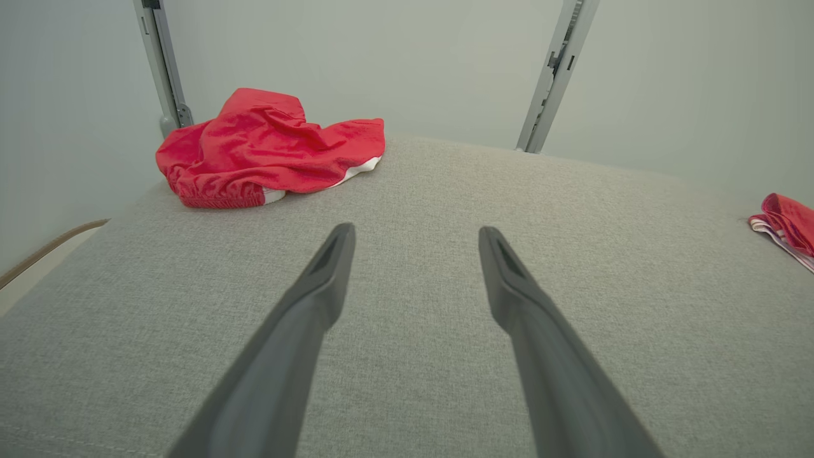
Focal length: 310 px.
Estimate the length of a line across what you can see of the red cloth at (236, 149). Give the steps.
Real size ≈ 25.8 cm
Opposite edges: (159, 168), (361, 119)
Size in the image = sqrt((361 - 159)^2 + (168 - 119)^2) = 208 px
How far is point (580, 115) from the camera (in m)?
0.845
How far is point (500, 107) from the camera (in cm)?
84.9
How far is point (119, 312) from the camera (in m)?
0.210
